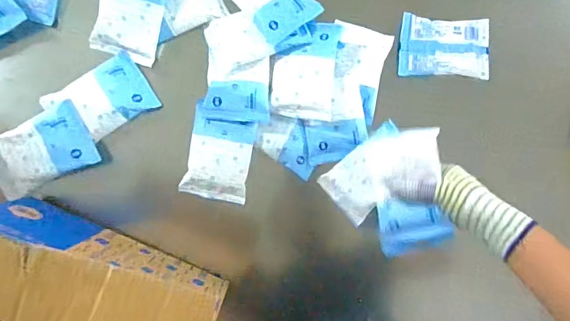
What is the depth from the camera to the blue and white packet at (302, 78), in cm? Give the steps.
Opposite edges: (317, 22), (305, 119)
Physical size parallel to the image plane ≈ 12.8 cm
Size in pixels = √((317 - 305)² + (119 - 22)²) = 98 px
Focal length ≈ 410 px
Depth = focal length · physical size / size in pixels = 410 · 12.8 / 98 = 53.6 cm
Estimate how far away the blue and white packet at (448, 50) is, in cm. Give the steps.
Opposite edges: (398, 46), (489, 46)
Physical size parallel to the image plane ≈ 13.1 cm
Size in pixels = 489 - 398 = 91 px
Depth = focal length · physical size / size in pixels = 410 · 13.1 / 91 = 59.0 cm
